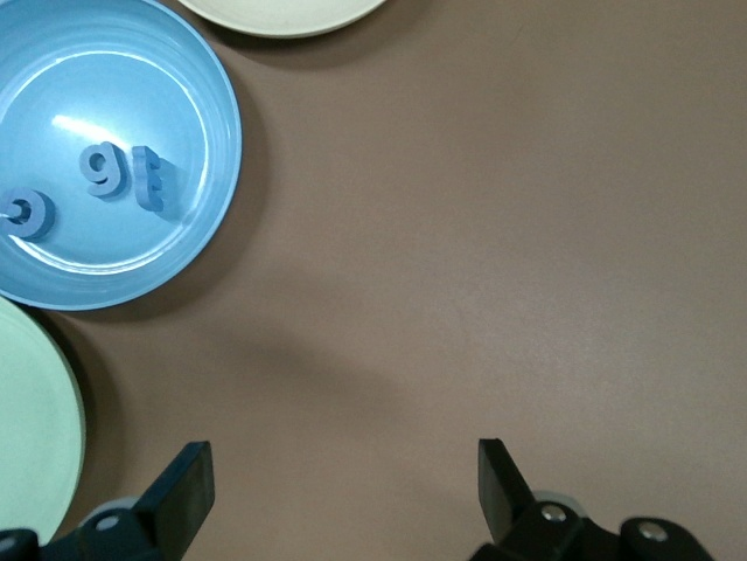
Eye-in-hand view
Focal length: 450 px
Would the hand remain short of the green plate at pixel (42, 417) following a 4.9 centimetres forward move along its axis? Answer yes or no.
yes
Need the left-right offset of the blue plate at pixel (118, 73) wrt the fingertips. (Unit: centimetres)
left 15.6 centimetres
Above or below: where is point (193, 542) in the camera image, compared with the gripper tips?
below
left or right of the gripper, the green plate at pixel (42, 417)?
left
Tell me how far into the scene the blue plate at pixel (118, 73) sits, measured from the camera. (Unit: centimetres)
29.2 centimetres
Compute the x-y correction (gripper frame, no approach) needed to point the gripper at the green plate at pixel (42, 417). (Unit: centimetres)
left 19.6 centimetres / down 3.8 centimetres
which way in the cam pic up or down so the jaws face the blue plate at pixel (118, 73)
up
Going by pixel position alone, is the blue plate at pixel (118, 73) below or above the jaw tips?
above
